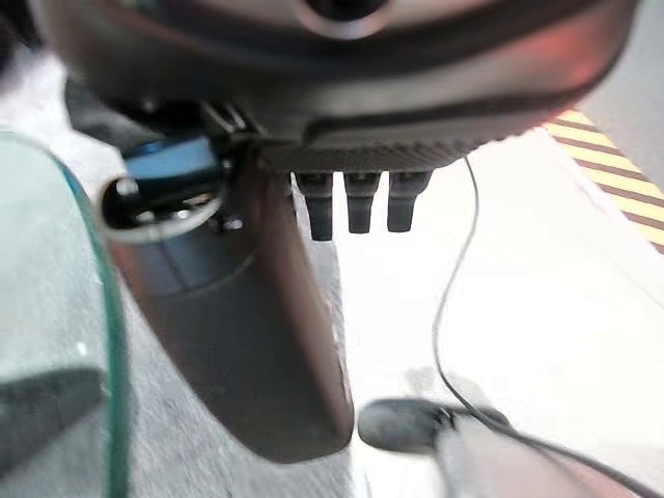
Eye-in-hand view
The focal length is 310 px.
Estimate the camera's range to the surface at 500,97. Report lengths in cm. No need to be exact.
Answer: I'd say 5 centimeters.
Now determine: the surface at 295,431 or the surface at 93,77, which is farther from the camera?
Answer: The surface at 295,431 is the more distant one.
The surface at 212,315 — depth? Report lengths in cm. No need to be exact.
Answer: Approximately 5 centimeters.
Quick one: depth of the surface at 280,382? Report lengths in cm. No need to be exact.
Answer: It's roughly 7 centimeters from the lens.
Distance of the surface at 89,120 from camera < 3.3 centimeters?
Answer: No.
